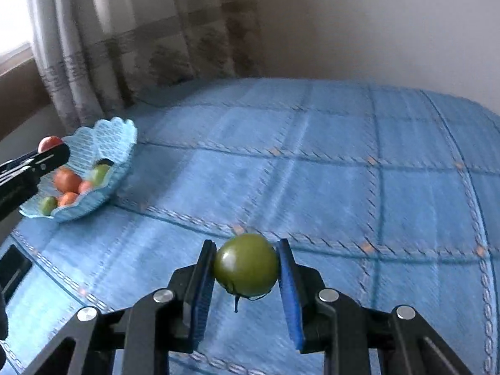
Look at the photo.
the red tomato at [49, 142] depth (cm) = 18.3
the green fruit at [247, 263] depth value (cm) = 9.8
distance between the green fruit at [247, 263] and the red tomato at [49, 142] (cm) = 20.9
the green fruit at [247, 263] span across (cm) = 2.7
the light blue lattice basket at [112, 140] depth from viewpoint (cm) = 38.3
